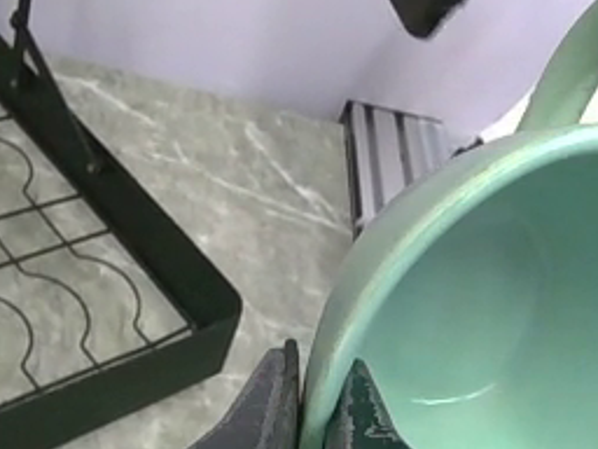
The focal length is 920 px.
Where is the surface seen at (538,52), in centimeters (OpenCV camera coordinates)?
(21.4, -15.2, 80.9)

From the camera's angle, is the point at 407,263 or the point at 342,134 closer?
the point at 407,263

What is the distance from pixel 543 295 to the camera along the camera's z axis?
0.170 m

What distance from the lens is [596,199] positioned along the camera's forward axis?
0.150 m

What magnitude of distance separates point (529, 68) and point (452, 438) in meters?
0.696

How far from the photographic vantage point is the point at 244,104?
31.02 inches

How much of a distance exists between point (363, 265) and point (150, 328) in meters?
0.430

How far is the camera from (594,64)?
0.471 ft

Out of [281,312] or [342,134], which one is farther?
[342,134]

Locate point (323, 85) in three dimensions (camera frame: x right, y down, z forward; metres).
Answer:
(0.023, -0.124, 0.827)

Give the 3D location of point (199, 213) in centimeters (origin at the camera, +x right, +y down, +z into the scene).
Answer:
(-7.0, -0.7, 66.1)

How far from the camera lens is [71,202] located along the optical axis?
23.63 inches

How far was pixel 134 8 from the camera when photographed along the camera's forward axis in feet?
2.552

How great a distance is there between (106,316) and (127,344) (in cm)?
2.2

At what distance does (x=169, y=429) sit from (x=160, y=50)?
1.288ft

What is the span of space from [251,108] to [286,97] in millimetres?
59

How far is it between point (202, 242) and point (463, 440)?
0.480m

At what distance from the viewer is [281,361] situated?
0.138m

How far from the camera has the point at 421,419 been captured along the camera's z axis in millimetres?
172

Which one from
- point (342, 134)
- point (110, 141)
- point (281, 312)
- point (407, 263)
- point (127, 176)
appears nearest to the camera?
point (407, 263)

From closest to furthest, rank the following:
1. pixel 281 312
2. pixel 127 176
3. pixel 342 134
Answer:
pixel 127 176, pixel 281 312, pixel 342 134

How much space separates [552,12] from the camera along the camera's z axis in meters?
0.783

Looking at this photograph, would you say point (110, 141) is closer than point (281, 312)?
No
